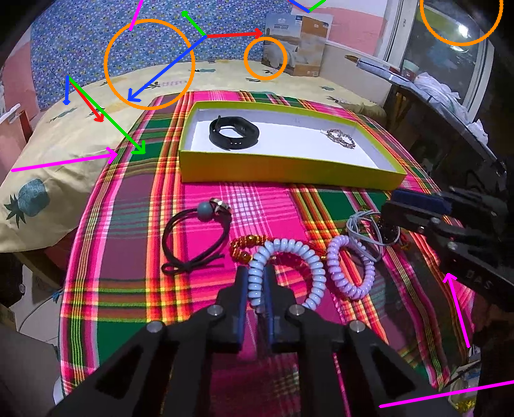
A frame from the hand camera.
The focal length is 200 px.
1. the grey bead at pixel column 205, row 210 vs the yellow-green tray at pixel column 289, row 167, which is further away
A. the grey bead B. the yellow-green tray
B
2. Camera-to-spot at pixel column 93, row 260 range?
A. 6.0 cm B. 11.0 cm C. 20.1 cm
B
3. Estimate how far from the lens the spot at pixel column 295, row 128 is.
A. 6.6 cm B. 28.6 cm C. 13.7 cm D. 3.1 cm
B
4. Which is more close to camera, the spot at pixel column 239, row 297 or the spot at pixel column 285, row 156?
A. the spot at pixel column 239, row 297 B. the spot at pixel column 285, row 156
A
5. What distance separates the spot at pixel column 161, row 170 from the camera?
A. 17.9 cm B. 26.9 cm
A
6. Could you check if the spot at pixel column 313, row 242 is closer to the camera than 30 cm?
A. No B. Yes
B
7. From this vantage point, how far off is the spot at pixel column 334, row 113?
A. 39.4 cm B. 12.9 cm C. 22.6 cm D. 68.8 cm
A
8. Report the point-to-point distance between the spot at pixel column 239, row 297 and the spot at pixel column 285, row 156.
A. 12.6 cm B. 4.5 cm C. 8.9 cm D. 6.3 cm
A
